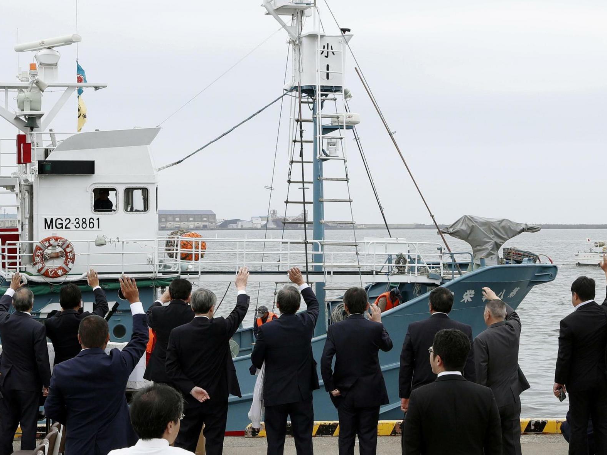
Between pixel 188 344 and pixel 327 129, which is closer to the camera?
pixel 188 344

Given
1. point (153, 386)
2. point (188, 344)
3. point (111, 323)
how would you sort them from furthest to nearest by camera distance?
point (111, 323)
point (188, 344)
point (153, 386)

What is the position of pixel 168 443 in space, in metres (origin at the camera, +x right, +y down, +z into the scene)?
(-0.62, 1.00, 4.09)

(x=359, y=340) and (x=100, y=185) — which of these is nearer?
(x=359, y=340)

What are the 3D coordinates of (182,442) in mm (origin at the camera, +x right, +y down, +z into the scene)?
(-961, 1703, 7018)

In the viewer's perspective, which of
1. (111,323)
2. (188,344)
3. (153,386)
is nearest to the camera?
(153,386)

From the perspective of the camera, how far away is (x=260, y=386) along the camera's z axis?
748 cm

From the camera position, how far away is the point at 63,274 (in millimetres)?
13861

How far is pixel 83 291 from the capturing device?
47.7ft

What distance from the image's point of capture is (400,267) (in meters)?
14.6

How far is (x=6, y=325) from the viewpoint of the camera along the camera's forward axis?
711 cm

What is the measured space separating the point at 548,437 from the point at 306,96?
8.04 meters

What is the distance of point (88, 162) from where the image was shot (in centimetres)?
1490

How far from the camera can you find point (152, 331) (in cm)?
814

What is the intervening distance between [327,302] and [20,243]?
5358mm

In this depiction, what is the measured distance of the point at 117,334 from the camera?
13944mm

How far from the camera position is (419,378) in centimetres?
693

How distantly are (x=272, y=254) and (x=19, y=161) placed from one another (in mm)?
4635

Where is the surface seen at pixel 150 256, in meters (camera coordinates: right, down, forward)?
(-2.68, 0.50, 15.37)

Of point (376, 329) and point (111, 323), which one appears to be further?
point (111, 323)

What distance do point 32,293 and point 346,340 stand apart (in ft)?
8.48

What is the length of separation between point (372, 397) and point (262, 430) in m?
3.89

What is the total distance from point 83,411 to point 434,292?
9.36 feet
